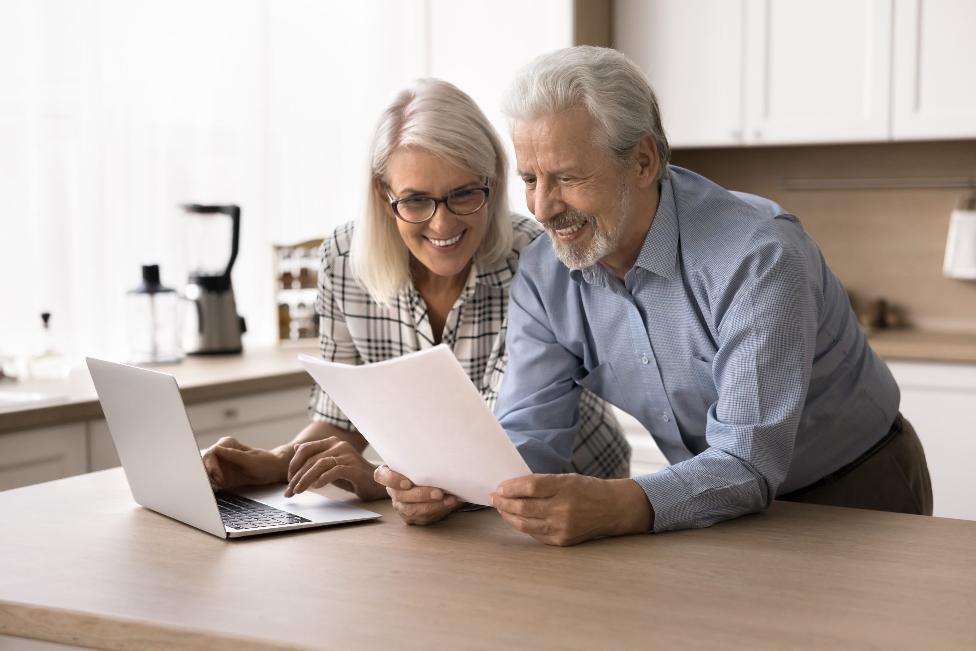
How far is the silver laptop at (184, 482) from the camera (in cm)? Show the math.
Edge pixels: (86, 359), (335, 524)
Physical size ≈ 38.8 cm
Apparent size = sqrt((335 - 86)^2 + (524 - 359)^2) = 299 px
Focal length ≈ 960 px
Distance from the camera = focal length * physical size / apparent size = 960 * 38.8 / 299 = 124.6 cm
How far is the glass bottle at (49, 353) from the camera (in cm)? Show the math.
Edge pixels: (47, 311), (47, 379)
Physical size ≈ 17.1 cm
Apparent size = 379 - 311 = 68 px
Distance from the camera = focal length * physical size / apparent size = 960 * 17.1 / 68 = 241.4 cm
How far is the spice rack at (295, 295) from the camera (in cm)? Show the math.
Edge pixels: (298, 243), (301, 339)
Physical size ≈ 32.3 cm
Apparent size = sqrt((301 - 298)^2 + (339 - 243)^2) = 96 px
Distance from the camera = focal length * physical size / apparent size = 960 * 32.3 / 96 = 323.0 cm
